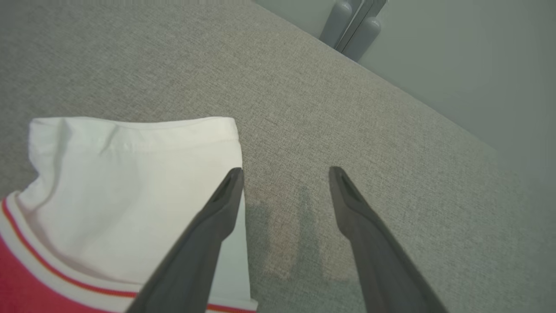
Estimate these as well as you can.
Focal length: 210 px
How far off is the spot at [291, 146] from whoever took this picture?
16.8cm.
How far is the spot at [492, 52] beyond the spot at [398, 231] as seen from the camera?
19.5cm.
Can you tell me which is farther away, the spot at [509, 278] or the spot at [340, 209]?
The spot at [509, 278].
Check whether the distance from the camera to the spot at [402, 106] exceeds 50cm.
No.
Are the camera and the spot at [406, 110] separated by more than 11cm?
Yes.
